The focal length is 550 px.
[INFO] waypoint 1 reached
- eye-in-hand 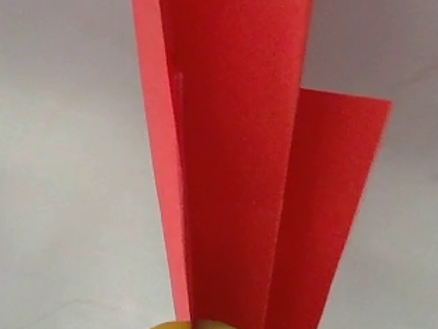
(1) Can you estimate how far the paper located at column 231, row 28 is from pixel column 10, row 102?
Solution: approximately 16.0 cm
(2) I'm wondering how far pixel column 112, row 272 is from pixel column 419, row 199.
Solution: approximately 12.0 cm
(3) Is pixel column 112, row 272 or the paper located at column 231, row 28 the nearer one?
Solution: the paper located at column 231, row 28
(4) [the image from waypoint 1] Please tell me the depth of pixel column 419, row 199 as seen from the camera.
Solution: approximately 17.7 cm
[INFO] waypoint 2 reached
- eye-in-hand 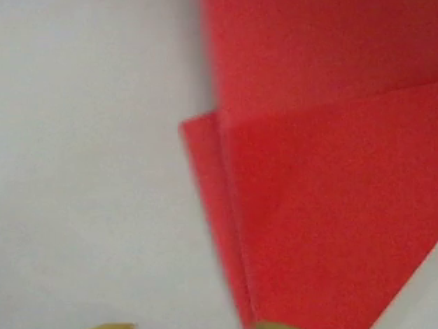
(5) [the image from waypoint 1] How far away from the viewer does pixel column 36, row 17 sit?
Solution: approximately 22.8 cm
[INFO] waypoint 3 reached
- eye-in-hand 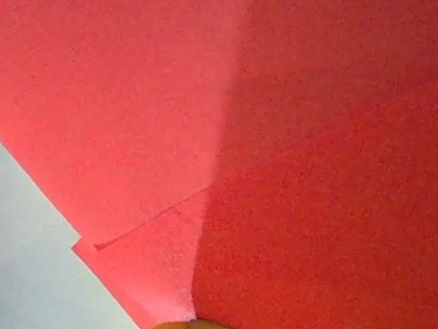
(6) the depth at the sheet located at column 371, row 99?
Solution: approximately 5.6 cm
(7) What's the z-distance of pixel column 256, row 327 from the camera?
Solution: approximately 8.2 cm
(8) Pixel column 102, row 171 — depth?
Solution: approximately 8.9 cm
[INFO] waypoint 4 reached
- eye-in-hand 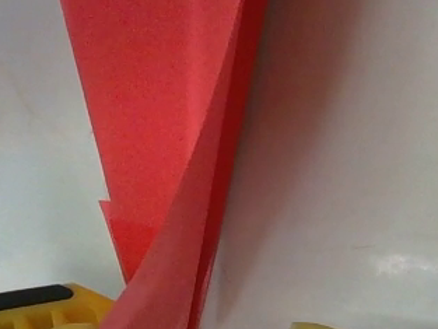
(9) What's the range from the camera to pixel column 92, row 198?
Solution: approximately 18.6 cm
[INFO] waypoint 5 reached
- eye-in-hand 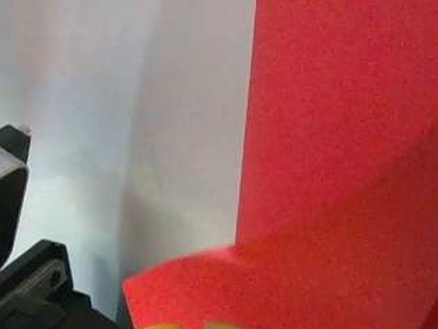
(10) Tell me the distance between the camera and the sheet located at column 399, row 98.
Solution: approximately 10.0 cm
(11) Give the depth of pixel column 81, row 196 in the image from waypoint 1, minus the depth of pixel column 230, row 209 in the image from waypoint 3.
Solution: 15.0 cm
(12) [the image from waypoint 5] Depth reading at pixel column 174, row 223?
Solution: approximately 17.0 cm
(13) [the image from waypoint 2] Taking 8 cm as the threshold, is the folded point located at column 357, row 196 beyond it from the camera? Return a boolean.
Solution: true
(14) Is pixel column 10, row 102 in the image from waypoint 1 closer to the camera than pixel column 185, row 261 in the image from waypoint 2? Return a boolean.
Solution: false
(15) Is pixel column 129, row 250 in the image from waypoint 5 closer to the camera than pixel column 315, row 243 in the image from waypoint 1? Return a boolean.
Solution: false
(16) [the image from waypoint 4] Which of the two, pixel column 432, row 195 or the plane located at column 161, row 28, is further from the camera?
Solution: the plane located at column 161, row 28
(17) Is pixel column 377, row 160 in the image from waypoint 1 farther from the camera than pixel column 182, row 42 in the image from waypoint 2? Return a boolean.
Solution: true
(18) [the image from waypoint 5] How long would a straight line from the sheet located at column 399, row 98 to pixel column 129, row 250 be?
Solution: approximately 12.4 cm
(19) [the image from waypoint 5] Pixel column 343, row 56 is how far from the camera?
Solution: approximately 10.9 cm
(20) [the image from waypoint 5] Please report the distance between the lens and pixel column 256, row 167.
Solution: approximately 13.4 cm
